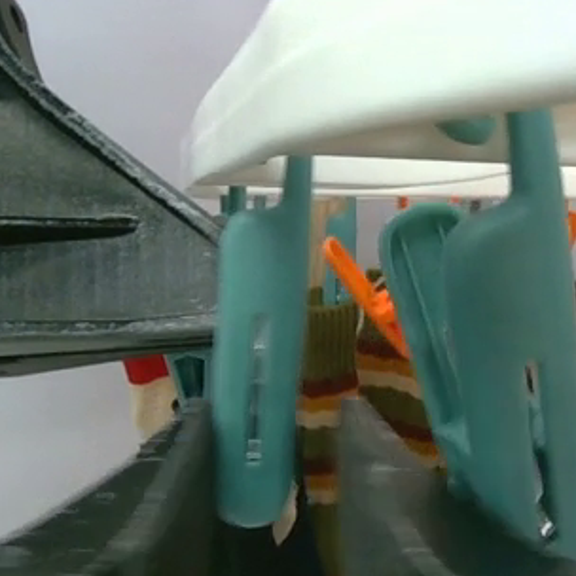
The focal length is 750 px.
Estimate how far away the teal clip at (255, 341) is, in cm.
12.6
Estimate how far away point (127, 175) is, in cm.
15.1
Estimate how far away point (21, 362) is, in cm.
16.6
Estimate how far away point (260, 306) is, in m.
0.12
